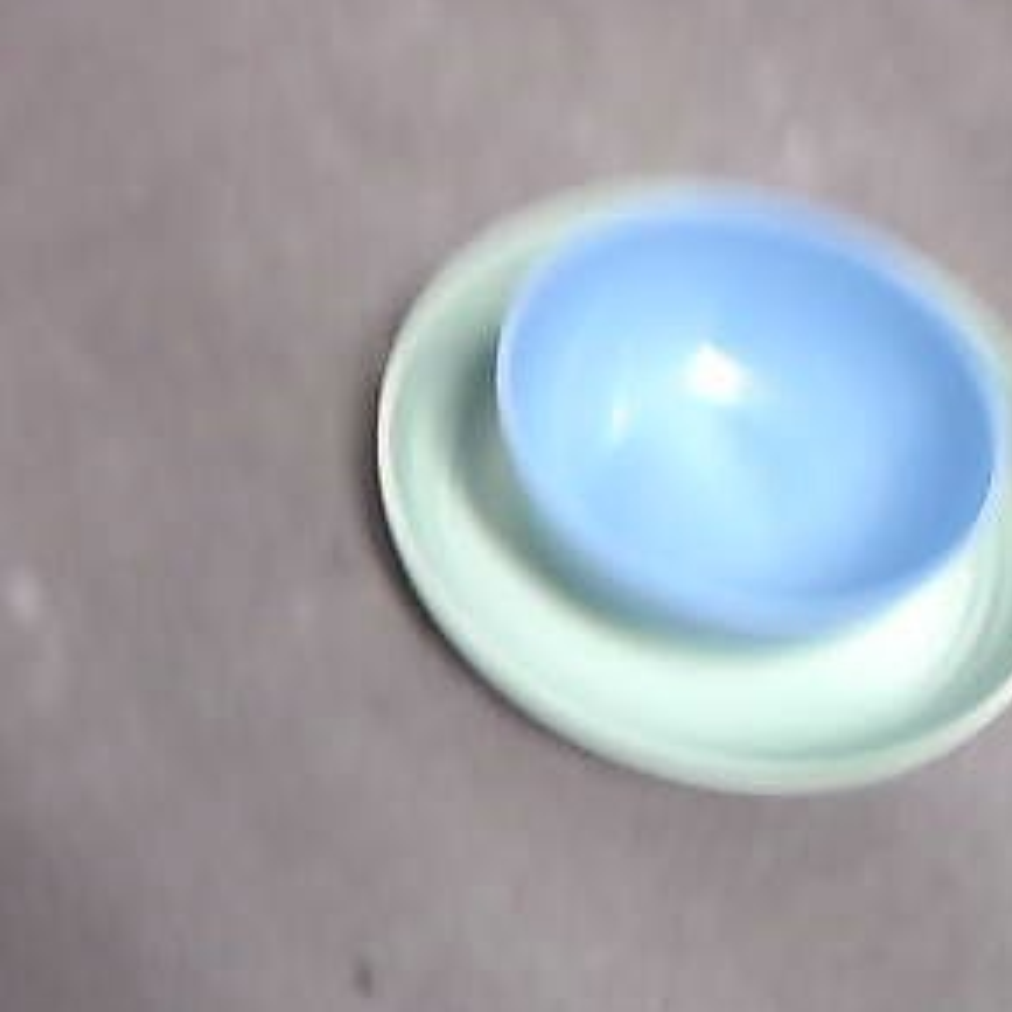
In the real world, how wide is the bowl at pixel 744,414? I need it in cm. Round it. 13 centimeters
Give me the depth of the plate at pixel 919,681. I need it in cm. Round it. 45 centimeters
